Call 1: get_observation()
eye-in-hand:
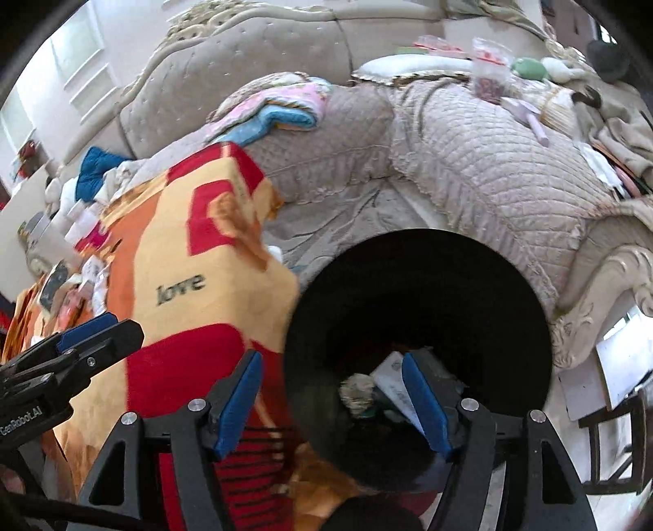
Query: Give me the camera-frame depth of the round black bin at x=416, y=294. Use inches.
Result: 9.5 in.
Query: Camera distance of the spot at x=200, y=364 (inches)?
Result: 6.3 in.
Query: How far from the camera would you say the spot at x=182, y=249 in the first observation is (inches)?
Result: 9.1 in.
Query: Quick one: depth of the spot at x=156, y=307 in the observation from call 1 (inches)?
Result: 7.7 in.
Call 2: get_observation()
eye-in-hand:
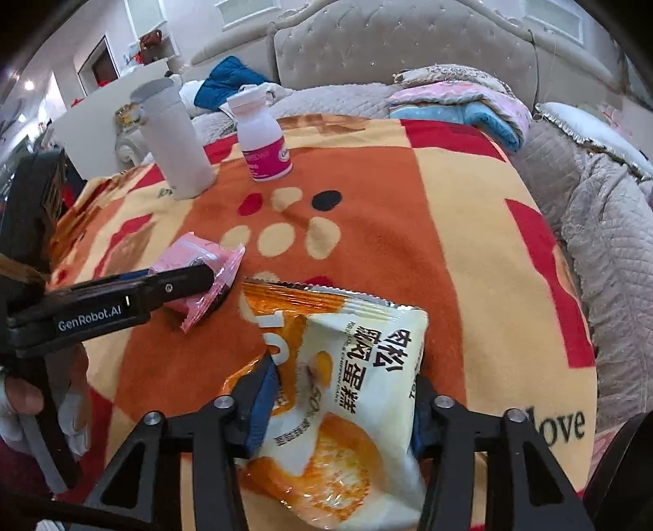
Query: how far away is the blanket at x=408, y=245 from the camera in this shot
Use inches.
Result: 6.3 in.
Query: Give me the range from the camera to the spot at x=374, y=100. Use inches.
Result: 28.3 in.
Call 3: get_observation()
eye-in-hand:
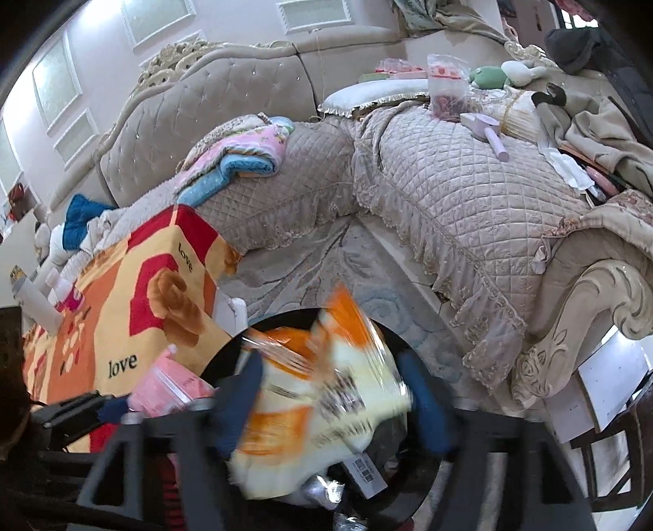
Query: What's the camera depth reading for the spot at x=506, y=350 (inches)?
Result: 16.2 in.
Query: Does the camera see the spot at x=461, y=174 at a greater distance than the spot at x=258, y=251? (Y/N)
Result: N.
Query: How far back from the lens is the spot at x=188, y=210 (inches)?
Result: 18.2 in.
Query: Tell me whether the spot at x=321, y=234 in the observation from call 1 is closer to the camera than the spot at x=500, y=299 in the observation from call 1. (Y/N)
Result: N.
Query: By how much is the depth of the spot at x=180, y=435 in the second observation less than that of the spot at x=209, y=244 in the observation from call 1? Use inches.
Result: 6.7 in.
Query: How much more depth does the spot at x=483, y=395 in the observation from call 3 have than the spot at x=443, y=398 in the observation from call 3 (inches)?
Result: 17.4 in.
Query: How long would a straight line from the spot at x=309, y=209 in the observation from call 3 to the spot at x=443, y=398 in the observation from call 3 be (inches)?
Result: 40.6 in.
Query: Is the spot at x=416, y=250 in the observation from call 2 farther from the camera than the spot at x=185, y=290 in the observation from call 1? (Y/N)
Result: N.
